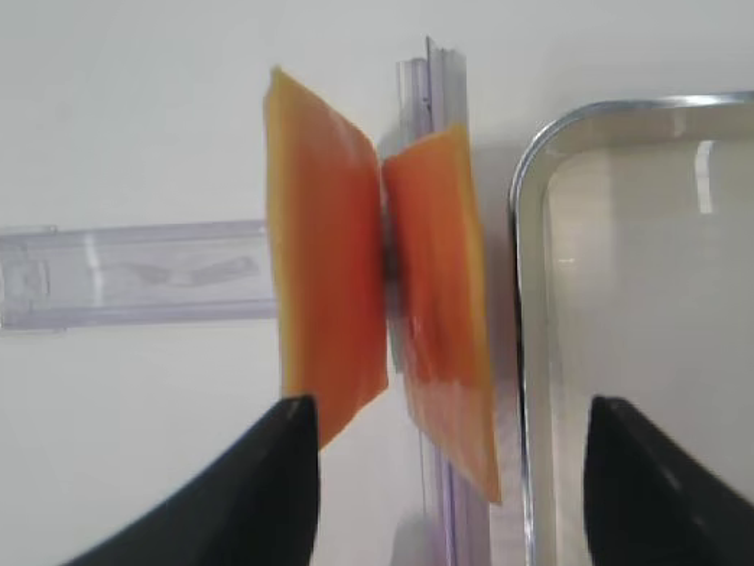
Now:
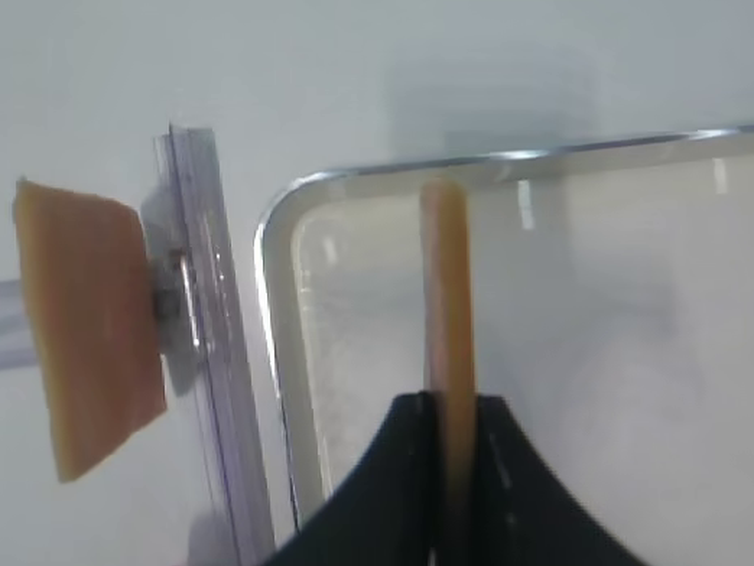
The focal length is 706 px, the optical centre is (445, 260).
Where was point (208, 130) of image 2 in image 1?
[460, 56]
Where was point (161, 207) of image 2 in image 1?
[398, 145]
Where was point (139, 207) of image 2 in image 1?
[376, 144]
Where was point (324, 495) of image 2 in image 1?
[558, 517]
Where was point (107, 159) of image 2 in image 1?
[345, 86]
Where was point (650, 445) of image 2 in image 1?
out of view
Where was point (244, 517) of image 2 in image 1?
[460, 528]
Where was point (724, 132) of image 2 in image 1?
out of view
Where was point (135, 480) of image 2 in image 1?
[341, 463]
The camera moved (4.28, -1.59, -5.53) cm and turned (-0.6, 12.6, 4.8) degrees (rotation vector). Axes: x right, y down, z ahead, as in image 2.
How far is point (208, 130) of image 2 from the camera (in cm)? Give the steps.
Match in image 1: (460, 56)
Lens distortion: small
Without the rotation = (460, 56) rotated by (0.6, -12.6, -4.8) degrees = (285, 49)
Disparity in y = 49 − 130 = -81 px
Pixels from centre = 49 − 260 = -211 px
Depth = (focal length × move down − pixels from centre × move ahead) ÷ disparity = (706 × (-1.59) − (-211) × (-5.53)) ÷ (-81) = (-1122.54 − 1166.83) ÷ (-81) = -2289.37 ÷ (-81) = 28.3 cm
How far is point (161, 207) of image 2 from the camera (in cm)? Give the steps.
Match in image 1: (398, 145)
Lens distortion: small
Without the rotation = (398, 145) rotated by (0.6, -12.6, -4.8) degrees = (227, 144)
Disparity in x = 227 − 161 = 66 px
Pixels from centre = 227 − 445 = -218 px
Depth = (focal length × move right − pixels from centre × move ahead) ÷ disparity = (706 × 4.28 − (-218) × (-5.53)) ÷ 66 = (3021.68 − 1205.54) ÷ 66 = 1816.14 ÷ 66 = 27.5 cm
